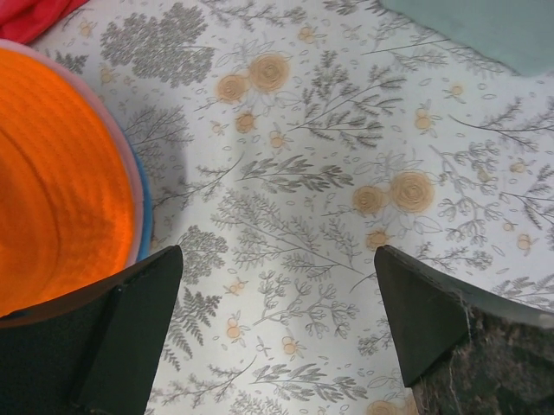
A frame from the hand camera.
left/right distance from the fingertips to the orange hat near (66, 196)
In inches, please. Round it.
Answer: left: 5
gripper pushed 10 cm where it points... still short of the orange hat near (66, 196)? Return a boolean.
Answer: False
